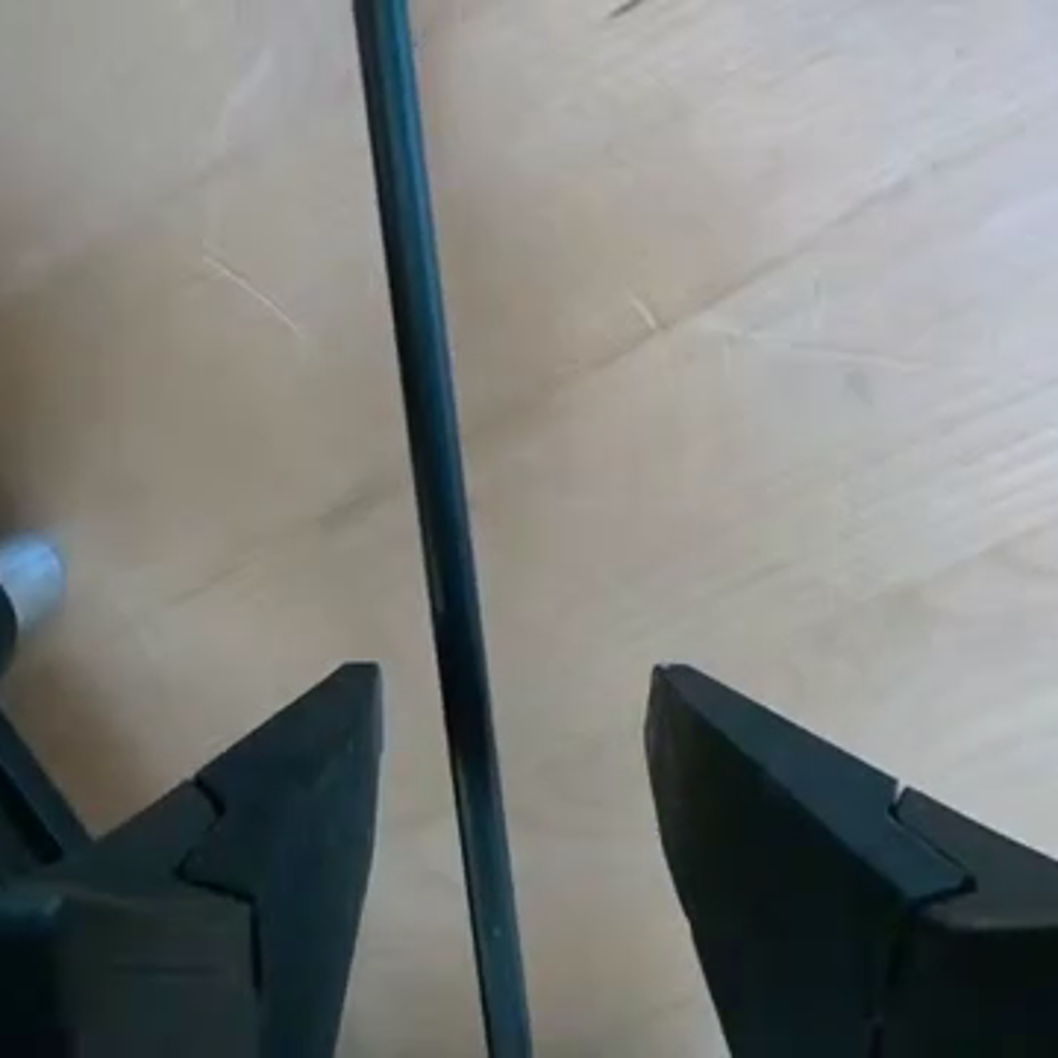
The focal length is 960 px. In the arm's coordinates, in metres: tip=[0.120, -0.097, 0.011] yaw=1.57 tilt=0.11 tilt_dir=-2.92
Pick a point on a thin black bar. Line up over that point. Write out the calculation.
Thin black bar: at (462, 627)
Going straight down, the gripper lands at: (499, 629)
Error right in the image ≈ -0.006 m
Error up in the image ≈ 0.001 m
Image right, in the arm's axes = (cos(yaw), sin(yaw)) = (cos(1.57), sin(1.57)) = (0.001, 1.000)
Image up, in the arm's axes = (-sin(yaw), cos(yaw)) = (-1.000, 0.001)
Move = error right × image right + error up × image up = -0.006 × (0.001, 1.000) + 0.001 × (-1.000, 0.001) = (-0.001, -0.006) m
Target = tip + move = (0.120, -0.097) + (-0.001, -0.006) = (0.119, -0.103) m
Distance to move = √((-0.001)² + (-0.006)²) = 0.006 m
Lined up to begin with (within 0.02 m)? 0.006 < 0.02, so yes
